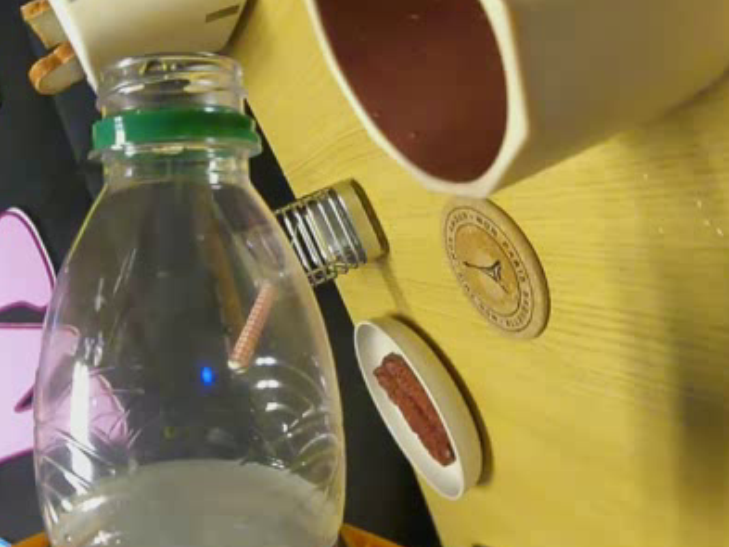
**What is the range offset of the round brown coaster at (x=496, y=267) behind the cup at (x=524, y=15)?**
Roughly 27.0 cm farther from the camera.

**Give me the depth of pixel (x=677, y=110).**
19.1 cm from the camera.

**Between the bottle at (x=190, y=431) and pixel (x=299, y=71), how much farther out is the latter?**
Pixel (x=299, y=71) is farther by 39.3 cm.

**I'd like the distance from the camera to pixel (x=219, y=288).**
It's roughly 9.9 cm from the lens.

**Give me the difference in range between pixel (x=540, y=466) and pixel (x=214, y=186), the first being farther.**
33.4 cm.

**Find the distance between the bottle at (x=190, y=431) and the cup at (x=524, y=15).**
The distance is about 9.7 cm.

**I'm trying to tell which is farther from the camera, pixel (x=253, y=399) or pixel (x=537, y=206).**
It would be pixel (x=537, y=206).

